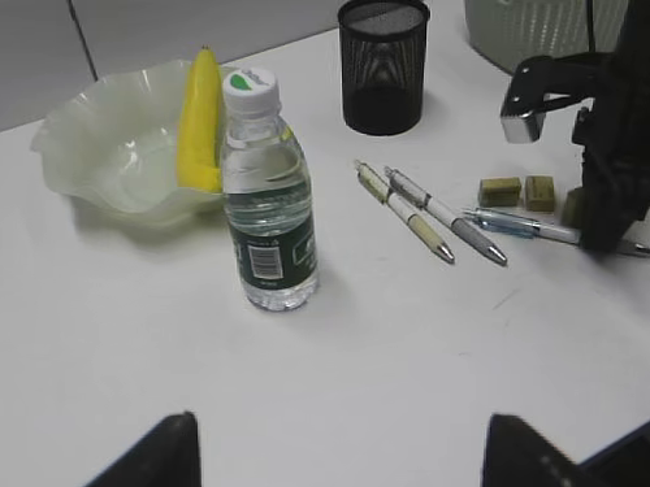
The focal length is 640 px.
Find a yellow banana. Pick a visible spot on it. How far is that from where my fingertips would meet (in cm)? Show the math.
Where the fingertips would meet: pixel (339, 476), depth ≈ 12.0 cm
Yellow banana: pixel (196, 161), depth ≈ 53.3 cm
Ahead = object depth - fingertip depth = 53.3 - 12.0 = 41.3 cm
Right of the fingertips ≈ -11.0 cm
Down from the fingertips ≈ -14.1 cm
Straight-line distance = √(ahead² + right² + down²) = √(41.3² + (-11.0)² + (-14.1)²) = 45.0 cm
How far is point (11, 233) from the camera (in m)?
0.550
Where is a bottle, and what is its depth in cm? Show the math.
Location: (265, 178)
Edges: (225, 194), (310, 185)
Span in pixels = √((310 - 225)² + (194 - 185)²) = 85 px
Real span ≈ 5.4 cm
Distance = focal length × real span / span in pixels = 640 × 5.4 / 85 = 40.7 cm
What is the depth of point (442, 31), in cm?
75.3
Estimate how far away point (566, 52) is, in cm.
63.2
